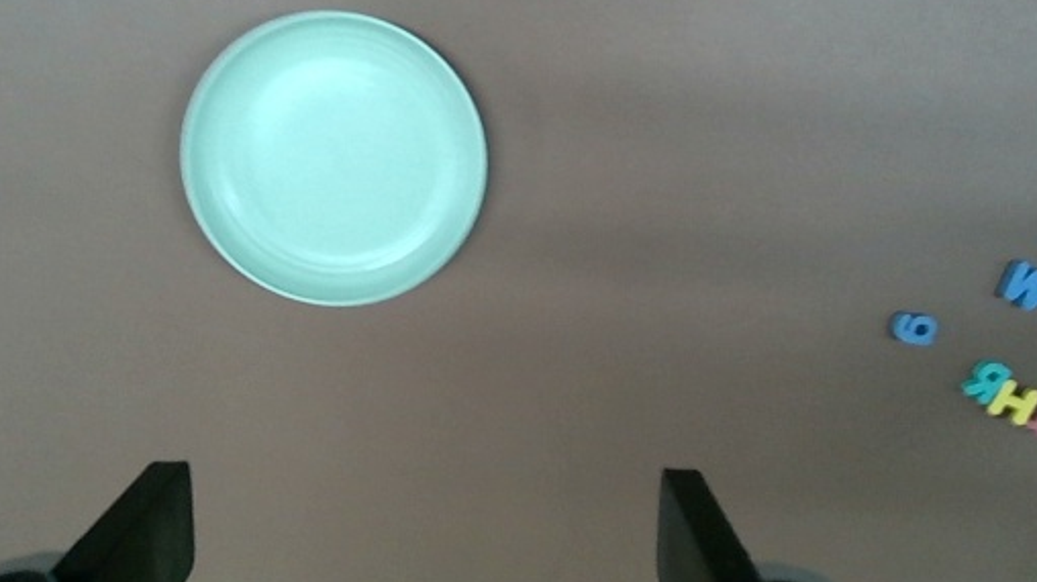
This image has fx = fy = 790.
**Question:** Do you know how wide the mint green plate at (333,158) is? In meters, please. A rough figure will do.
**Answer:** 0.20 metres.

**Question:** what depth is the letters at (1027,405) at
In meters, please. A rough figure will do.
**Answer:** 0.64 metres.

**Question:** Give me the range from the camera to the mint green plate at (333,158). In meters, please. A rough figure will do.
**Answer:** 0.55 metres.

